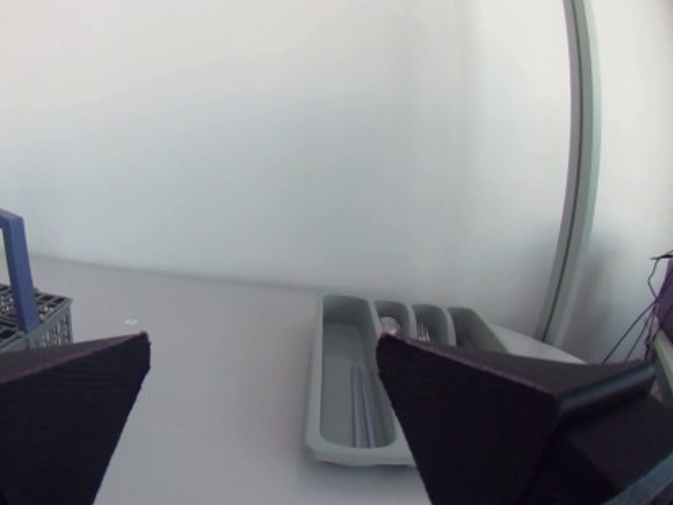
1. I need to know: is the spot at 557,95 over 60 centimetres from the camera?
Yes
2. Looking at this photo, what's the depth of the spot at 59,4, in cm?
58.5 centimetres
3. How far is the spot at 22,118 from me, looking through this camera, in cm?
63.8 centimetres
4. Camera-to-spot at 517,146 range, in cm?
82.1 centimetres
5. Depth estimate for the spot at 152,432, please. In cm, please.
29.4 centimetres
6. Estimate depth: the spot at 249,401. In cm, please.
38.2 centimetres
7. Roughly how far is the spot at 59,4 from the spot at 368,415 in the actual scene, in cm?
110.3 centimetres
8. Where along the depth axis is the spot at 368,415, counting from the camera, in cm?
38.1 centimetres
